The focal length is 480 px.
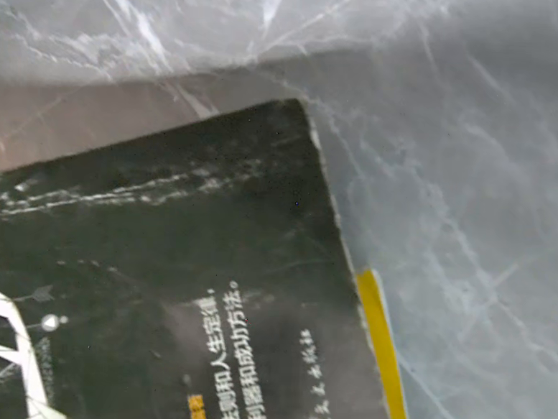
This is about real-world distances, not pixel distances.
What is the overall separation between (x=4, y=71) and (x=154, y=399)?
161 mm

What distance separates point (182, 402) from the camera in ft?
0.335

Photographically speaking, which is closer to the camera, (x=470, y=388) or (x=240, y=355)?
(x=240, y=355)

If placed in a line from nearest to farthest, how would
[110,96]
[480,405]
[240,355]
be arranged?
[240,355] → [480,405] → [110,96]

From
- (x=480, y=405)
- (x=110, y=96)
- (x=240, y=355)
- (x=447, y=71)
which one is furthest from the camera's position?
(x=110, y=96)

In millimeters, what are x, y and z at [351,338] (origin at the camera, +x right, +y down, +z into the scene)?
(15, 28, 110)

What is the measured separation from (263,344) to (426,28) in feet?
0.332

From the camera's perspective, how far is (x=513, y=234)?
0.459 feet

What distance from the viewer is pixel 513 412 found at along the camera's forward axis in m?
0.131

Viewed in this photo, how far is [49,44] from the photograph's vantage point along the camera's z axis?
0.193m

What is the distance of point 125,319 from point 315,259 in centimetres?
4.7

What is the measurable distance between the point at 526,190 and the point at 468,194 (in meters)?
0.013

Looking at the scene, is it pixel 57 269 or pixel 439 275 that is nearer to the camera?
pixel 57 269

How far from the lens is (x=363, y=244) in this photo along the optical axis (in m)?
0.148

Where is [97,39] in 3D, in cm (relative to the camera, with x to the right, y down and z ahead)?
(-7.1, -6.1, 18.7)

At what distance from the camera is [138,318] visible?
0.108 m

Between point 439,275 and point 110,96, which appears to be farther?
point 110,96

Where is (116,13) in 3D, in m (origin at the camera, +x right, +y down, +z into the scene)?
(-0.063, -0.069, 0.187)

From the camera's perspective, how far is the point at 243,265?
11.4cm

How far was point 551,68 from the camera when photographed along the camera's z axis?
0.482ft

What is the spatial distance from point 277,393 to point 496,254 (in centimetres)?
7.2

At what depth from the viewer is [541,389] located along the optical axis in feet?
0.428

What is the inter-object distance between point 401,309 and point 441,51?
0.229 ft
